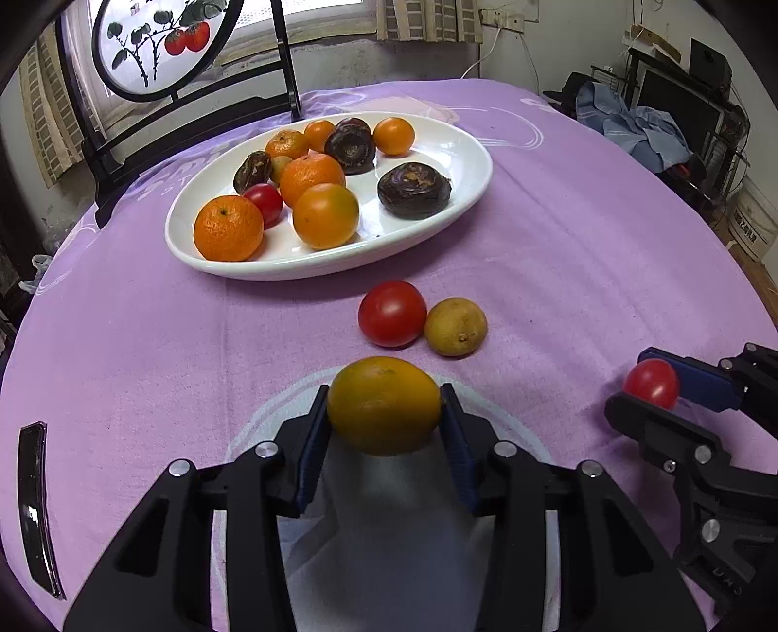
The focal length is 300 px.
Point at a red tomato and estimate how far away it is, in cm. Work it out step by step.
Pixel: (393, 312)
Edges: (358, 314), (426, 314)
Apparent span = 426 - 358 = 68 px
True span ≈ 3.0 cm
Depth = focal length × true span / apparent span = 300 × 3.0 / 68 = 13.2 cm
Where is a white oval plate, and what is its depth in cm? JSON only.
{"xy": [441, 146], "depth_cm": 23.6}
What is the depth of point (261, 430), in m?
0.120
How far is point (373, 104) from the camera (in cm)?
34.4
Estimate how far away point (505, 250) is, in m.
0.175
